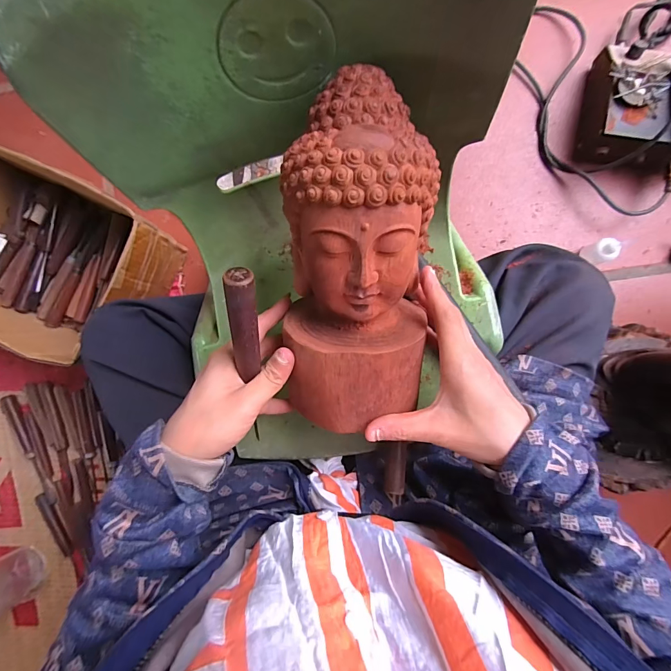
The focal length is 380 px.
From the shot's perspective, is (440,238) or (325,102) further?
(440,238)

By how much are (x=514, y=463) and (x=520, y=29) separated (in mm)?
263

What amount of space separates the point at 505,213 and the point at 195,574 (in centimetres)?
64.4

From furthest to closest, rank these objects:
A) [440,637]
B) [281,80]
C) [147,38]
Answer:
[281,80], [147,38], [440,637]

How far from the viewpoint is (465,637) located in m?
0.176

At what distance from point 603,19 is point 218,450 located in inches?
32.70

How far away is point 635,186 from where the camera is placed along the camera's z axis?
61.3cm

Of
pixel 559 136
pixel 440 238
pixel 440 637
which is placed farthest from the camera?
pixel 559 136

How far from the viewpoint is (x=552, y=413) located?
1.296 ft

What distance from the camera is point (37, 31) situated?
188 mm

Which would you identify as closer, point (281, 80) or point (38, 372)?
point (281, 80)

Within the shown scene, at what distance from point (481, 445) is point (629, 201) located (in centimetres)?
60.2

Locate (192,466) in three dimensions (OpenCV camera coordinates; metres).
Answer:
(-0.097, 0.089, 0.255)

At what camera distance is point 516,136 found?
2.034 ft

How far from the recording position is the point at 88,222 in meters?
0.643

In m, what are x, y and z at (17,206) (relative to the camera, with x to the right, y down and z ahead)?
(-0.535, -0.217, 0.634)

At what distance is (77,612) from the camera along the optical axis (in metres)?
0.256

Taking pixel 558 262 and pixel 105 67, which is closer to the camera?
pixel 105 67

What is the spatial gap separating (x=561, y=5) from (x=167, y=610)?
36.38 inches

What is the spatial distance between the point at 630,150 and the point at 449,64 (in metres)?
0.471

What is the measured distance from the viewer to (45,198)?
62.6 centimetres

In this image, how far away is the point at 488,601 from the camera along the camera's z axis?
204mm

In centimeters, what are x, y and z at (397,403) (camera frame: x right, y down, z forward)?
(4.7, 5.2, 28.6)
